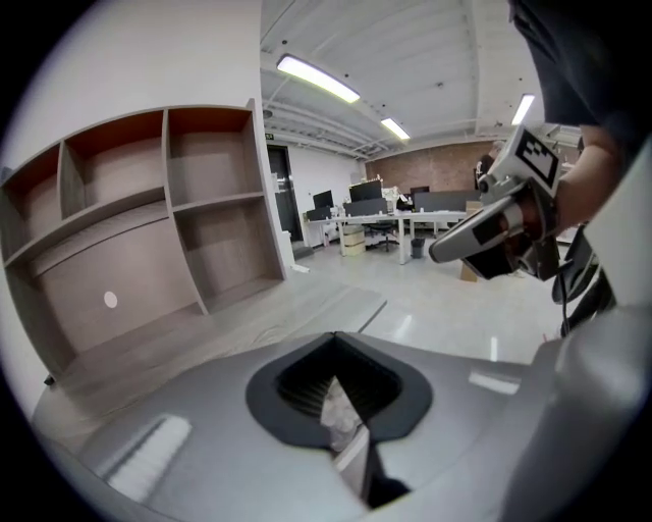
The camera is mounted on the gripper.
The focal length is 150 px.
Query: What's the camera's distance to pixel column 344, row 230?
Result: 292.4 cm.
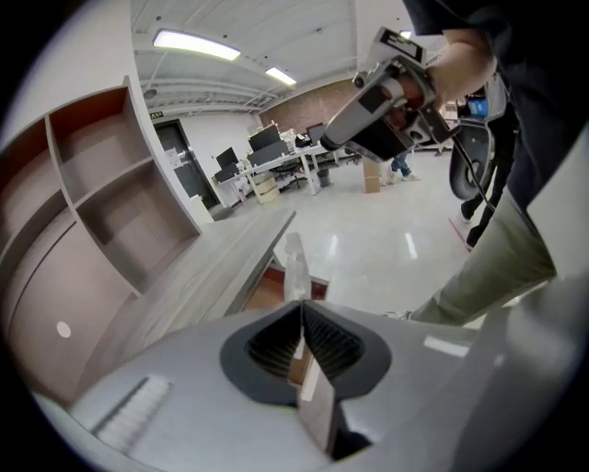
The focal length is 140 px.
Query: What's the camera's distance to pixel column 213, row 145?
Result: 275.5 cm.
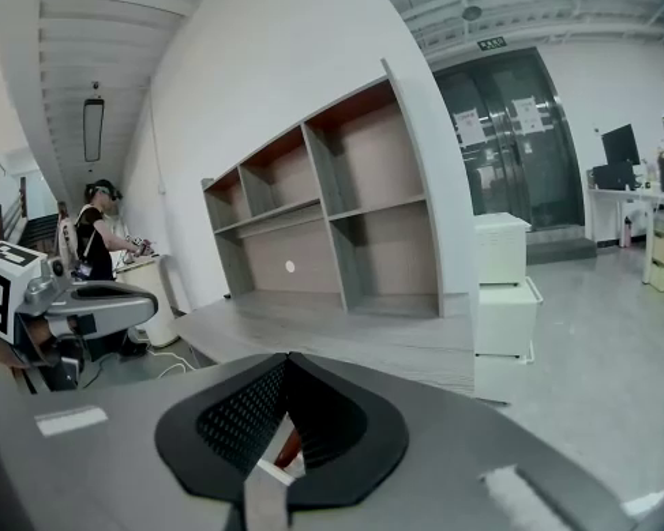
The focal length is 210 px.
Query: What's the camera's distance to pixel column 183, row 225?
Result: 132.1 cm.
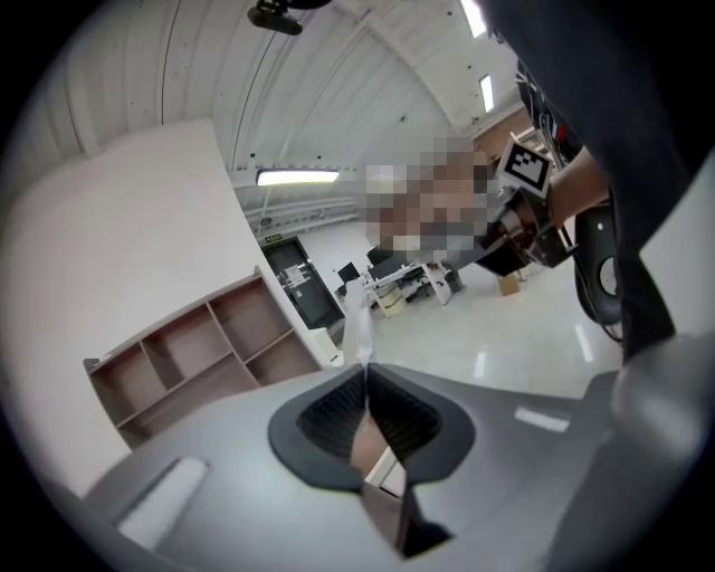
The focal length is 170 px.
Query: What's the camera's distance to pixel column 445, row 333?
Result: 170.8 cm.
